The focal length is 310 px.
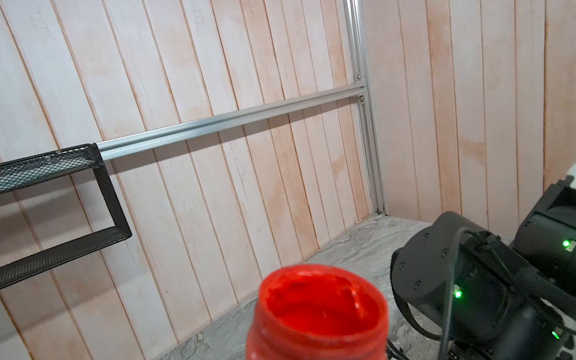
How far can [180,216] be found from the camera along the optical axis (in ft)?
2.045

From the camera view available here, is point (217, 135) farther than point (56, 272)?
Yes

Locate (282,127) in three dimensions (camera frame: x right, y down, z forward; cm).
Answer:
(-1.1, -11.9, 76.1)

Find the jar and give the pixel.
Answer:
(314, 355)

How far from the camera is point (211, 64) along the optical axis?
0.653 meters

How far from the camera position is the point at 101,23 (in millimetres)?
544

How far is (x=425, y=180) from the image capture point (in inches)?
33.12

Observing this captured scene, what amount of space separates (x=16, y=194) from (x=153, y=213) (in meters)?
0.193

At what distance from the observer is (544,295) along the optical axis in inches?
6.79

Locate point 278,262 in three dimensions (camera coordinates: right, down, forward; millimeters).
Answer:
(-20, 194, 760)

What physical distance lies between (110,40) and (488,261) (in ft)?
2.049

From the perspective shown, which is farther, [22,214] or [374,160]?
[374,160]

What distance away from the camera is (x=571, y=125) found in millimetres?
575

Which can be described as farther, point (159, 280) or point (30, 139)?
point (159, 280)

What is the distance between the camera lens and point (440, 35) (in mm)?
710

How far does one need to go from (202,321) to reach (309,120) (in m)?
0.510

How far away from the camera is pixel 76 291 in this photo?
523 millimetres

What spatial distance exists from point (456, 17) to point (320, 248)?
0.601m
